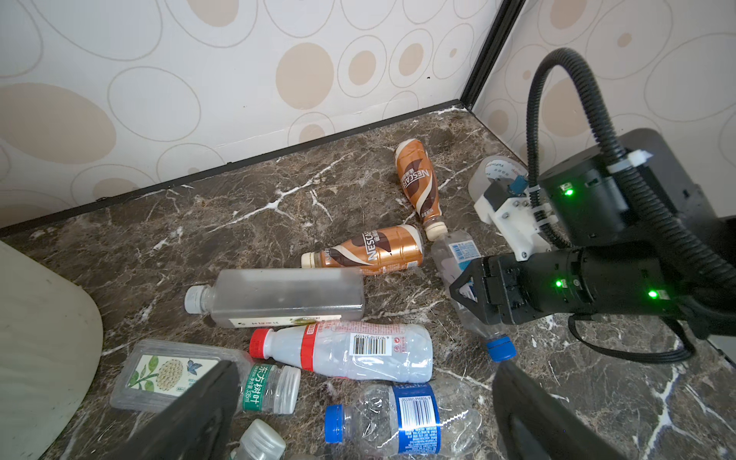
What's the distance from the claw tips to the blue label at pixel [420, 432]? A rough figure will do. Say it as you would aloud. Twenty-one centimetres
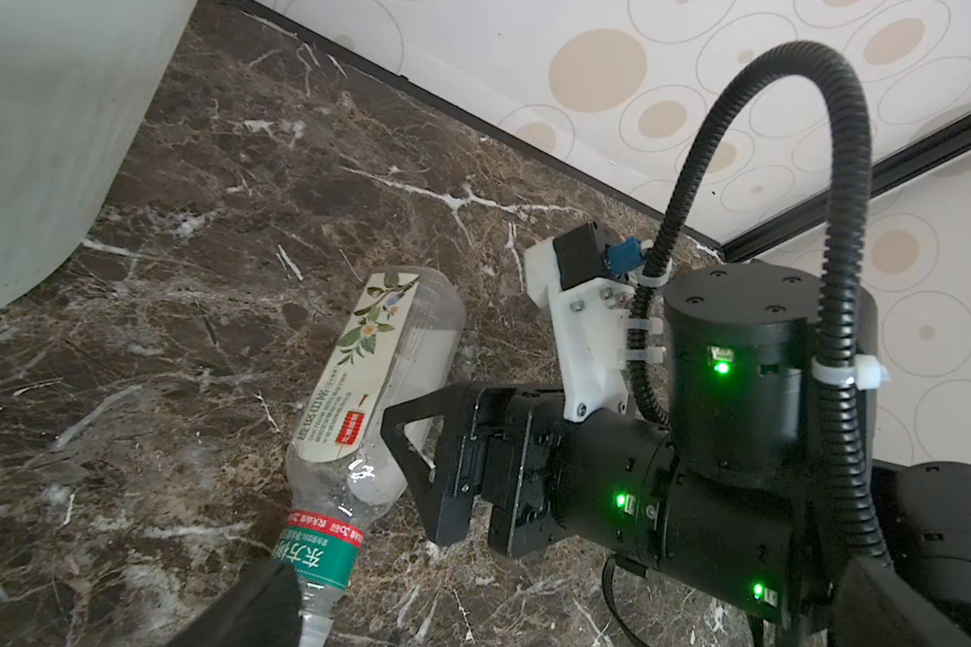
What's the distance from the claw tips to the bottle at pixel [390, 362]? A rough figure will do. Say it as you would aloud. Twenty-five centimetres
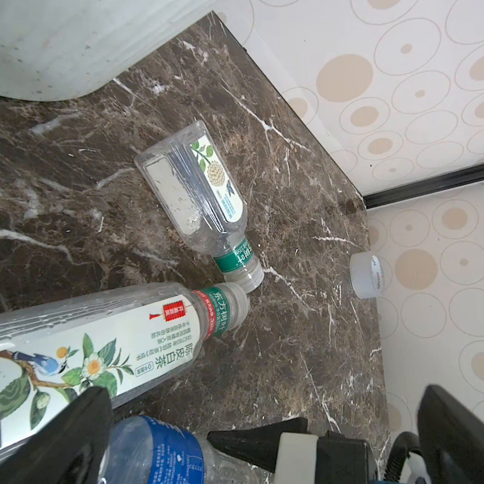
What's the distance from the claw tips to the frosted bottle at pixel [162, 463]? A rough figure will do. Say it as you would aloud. Thirteen centimetres
